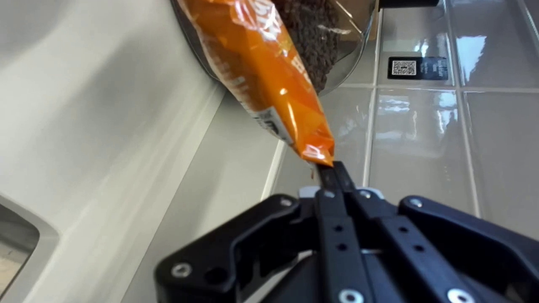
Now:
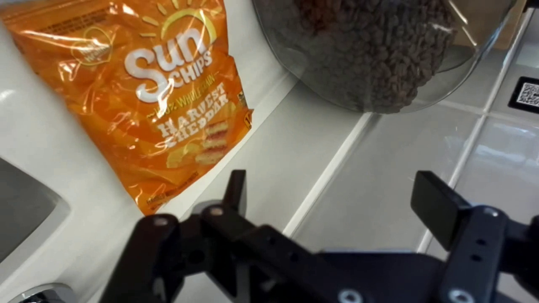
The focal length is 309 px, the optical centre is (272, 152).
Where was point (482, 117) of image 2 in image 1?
[374, 89]
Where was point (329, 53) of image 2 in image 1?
hidden
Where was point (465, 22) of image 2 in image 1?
[351, 17]
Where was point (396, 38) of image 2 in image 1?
[305, 37]
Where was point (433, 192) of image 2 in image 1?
on the gripper
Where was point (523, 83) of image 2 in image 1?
[392, 61]
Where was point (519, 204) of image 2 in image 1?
[416, 142]
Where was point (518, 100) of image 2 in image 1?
[393, 73]
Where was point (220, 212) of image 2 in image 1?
on the gripper
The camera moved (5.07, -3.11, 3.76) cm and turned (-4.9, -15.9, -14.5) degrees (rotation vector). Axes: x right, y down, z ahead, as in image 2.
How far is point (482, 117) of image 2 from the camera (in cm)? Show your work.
In image 1: (374, 89)
Lens distortion: small
Without the rotation = (374, 89) rotated by (4.9, 15.9, 14.5) degrees = (504, 94)
Shift in y = 94 - 117 = -23 px
Pixels from centre = 94 - 152 = -58 px
Depth = (focal length * move down - pixels from centre * move ahead) / shift = (309 * (-3.11) - (-58) * 3.76) / (-23) = (-960.99 - (-218.08)) / (-23) = -742.91 / (-23) = 32.3 cm
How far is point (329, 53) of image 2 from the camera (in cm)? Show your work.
In image 1: hidden, so can't triangulate
Estimated depth ≈ 27.4 cm
